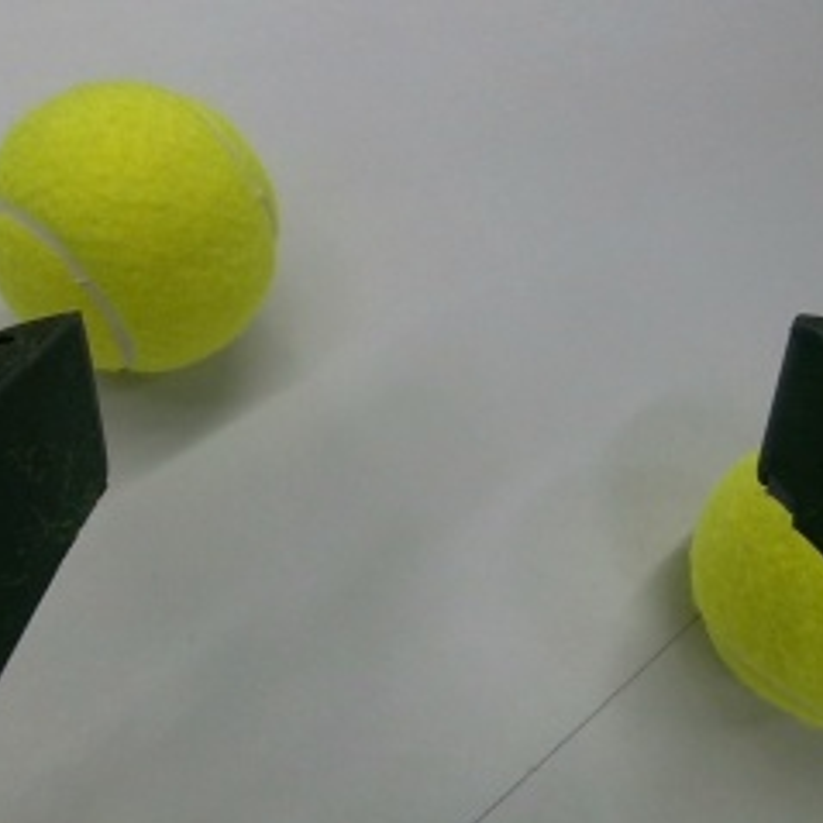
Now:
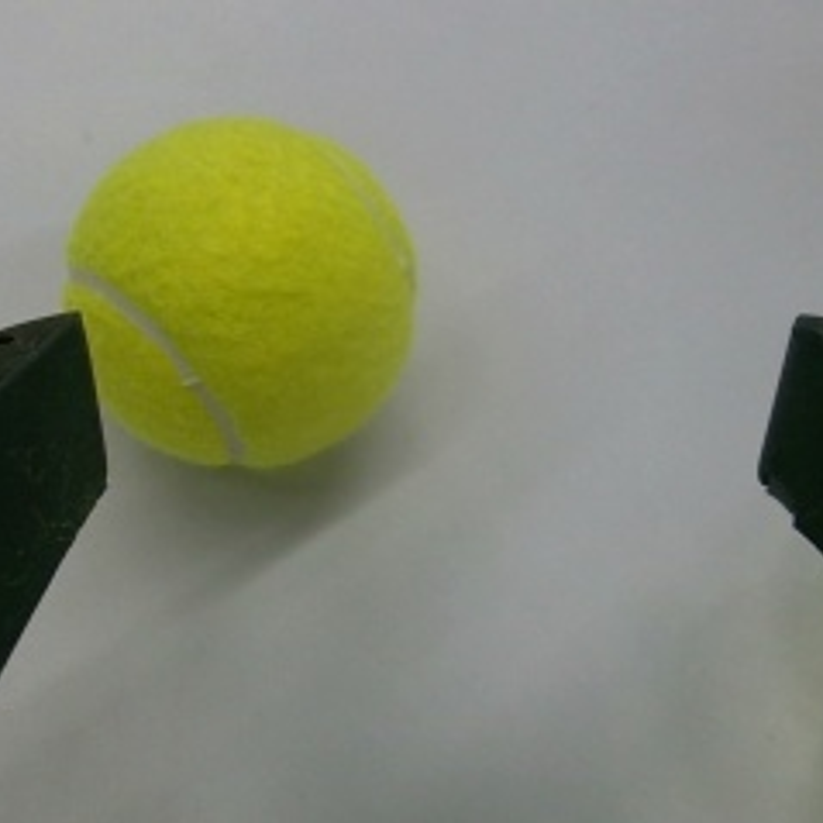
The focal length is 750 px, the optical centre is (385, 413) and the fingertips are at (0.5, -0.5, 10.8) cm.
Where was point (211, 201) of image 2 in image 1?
[94, 136]
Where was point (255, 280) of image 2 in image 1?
[128, 194]
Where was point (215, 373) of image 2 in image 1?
[100, 271]
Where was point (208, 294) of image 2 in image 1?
[91, 206]
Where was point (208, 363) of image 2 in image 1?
[93, 262]
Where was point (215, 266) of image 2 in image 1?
[96, 184]
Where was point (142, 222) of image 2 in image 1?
[40, 154]
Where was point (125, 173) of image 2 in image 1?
[27, 121]
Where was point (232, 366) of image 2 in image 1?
[113, 264]
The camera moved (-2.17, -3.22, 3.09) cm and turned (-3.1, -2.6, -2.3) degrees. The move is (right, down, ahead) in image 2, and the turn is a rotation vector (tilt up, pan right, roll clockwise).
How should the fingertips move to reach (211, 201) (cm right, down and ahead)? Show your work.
Same point in image 1: (94, 136)
Lens distortion: small
Without the rotation = (94, 136) rotated by (3.1, 2.6, 2.3) degrees = (139, 83)
Disparity in y = 83 − 201 = -118 px
Pixels from centre = 83 − 413 = -330 px
Depth = (focal length × move down − pixels from centre × move ahead) ÷ disparity = (750 × (-3.22) − (-330) × 3.09) ÷ (-118) = (-2415 − (-1019.7)) ÷ (-118) = -1395.3 ÷ (-118) = 11.8 cm
Right of the camera = (x − centre x) × depth ÷ focal length = (211 − 385) × 11.8 ÷ 750 = -2.7 cm
Down from the camera = (y − centre y) × depth ÷ focal length = (201 − 413) × 11.8 ÷ 750 = -3.3 cm
From the fingertips = (right, down, depth) − fingertips = (-2.7, -3.3, 11.8) − (0.5, -0.5, 10.8) = (-3.2, -2.8, 1.0) cm
Between the fingers? no
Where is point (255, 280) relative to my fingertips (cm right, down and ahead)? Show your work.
Same point in image 1: (128, 194)
Lens distortion: small
Without the rotation = (128, 194) rotated by (3.1, 2.6, 2.3) degrees = (171, 143)
Disparity in y = 143 − 280 = -137 px
Pixels from centre = 143 − 413 = -270 px
Depth = (focal length × move down − pixels from centre × move ahead) ÷ disparity = (750 × (-3.22) − (-270) × 3.09) ÷ (-137) = (-2415 − (-834.3)) ÷ (-137) = -1580.7 ÷ (-137) = 11.5 cm
Right of the camera = (x − centre x) × depth ÷ focal length = (255 − 385) × 11.5 ÷ 750 = -2.0 cm
Down from the camera = (y − centre y) × depth ÷ focal length = (280 − 413) × 11.5 ÷ 750 = -2.0 cm
From the fingertips = (right, down, depth) − fingertips = (-2.0, -2.0, 11.5) − (0.5, -0.5, 10.8) = (-2.5, -1.5, 0.7) cm
Between the fingers? maybe
